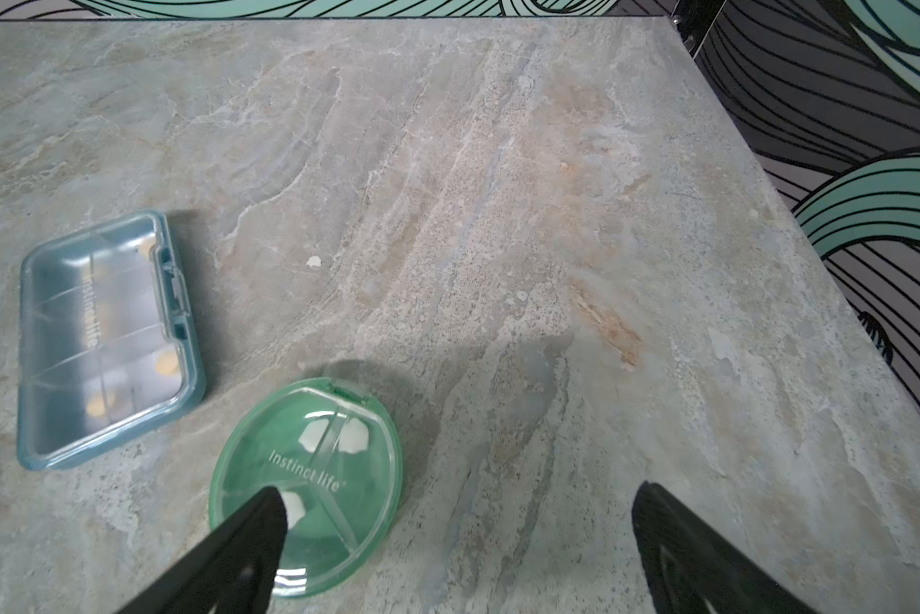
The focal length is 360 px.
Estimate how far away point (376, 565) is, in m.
0.148
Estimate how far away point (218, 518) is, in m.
0.139
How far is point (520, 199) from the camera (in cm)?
24.7
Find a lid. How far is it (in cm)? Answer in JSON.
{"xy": [316, 443], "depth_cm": 15.1}
